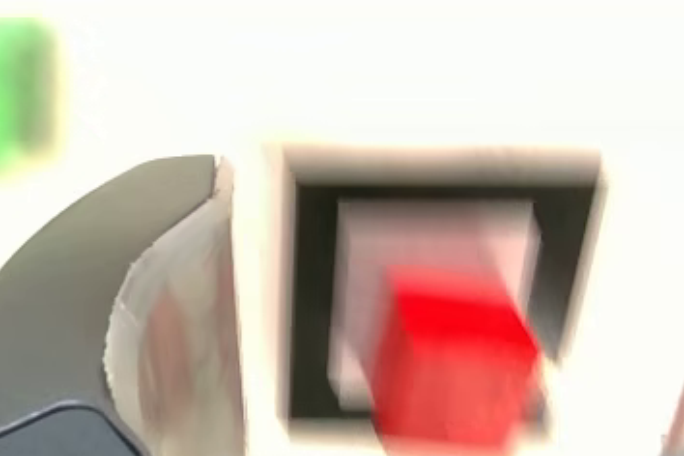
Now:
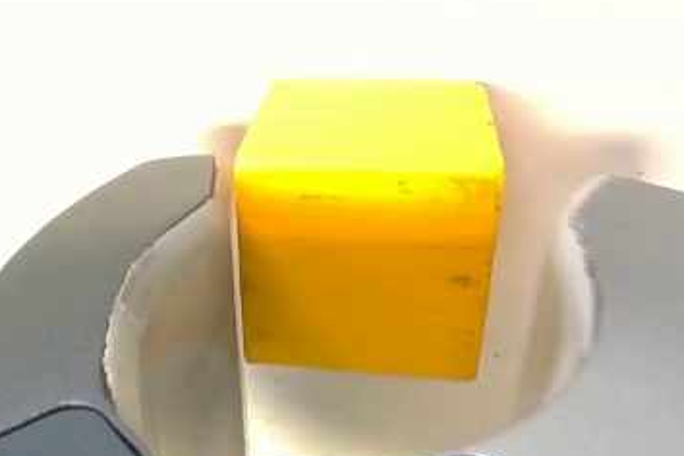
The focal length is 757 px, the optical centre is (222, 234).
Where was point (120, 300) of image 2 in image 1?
moved
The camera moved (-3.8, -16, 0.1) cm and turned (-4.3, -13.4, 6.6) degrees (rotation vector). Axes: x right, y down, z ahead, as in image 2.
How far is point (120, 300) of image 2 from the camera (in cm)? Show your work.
Same point in image 1: it moved, so can't triangulate
Estimated depth ≈ 8.5 cm
